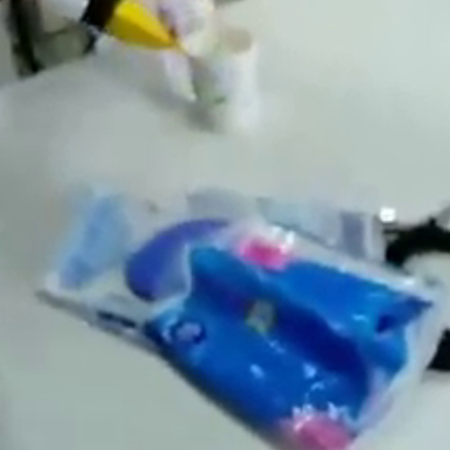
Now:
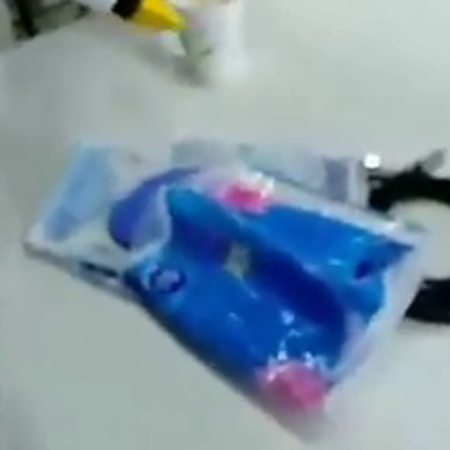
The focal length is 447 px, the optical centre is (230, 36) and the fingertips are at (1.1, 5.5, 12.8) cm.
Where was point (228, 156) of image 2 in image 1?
[245, 209]
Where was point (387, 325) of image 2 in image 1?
[410, 379]
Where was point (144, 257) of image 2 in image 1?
[164, 310]
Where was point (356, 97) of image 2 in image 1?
[368, 147]
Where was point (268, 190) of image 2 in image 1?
[287, 245]
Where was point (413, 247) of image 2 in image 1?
[432, 302]
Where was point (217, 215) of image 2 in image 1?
[239, 272]
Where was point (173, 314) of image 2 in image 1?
[195, 366]
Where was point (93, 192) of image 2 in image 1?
[108, 241]
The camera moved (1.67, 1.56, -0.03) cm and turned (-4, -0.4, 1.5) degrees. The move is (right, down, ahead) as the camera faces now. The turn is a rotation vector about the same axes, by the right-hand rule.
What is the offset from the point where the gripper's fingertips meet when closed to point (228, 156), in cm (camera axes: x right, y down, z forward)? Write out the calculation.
Same point in image 1: (245, 209)
Lens distortion: noticeable, but triangulation still works here
Corrected for the turn = (245, 209) rotated by (4, 0.4, -1.5) degrees = (252, 174)
Shift in x = 252 - 228 = 24 px
Pixels from centre = 252 - 230 = 22 px
Depth = (focal length * move right - pixels from centre * move ahead) / shift = (447 * 1.67 - 22 * (-0.03)) / 24 = (746.49 - (-0.66)) / 24 = 747.15 / 24 = 31.1 cm
Right of the camera: about -0.2 cm
Down from the camera: about 8.6 cm
From the fingertips = (right, down, depth) - fingertips = (-0.2, 8.6, 31.1) - (1.1, 5.5, 12.8) = (-1.3, 3.1, 18.3) cm
Between the fingers? no
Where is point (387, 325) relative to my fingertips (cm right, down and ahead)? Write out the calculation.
Same point in image 1: (410, 379)
Lens distortion: too large to triangulate
Depth: about 14.8 cm
Right of the camera: about 6.5 cm
Down from the camera: about 11.9 cm
From the fingertips = (right, down, depth) - fingertips = (6.5, 11.9, 14.8) - (1.1, 5.5, 12.8) = (5.4, 6.4, 2.0) cm
Between the fingers? no
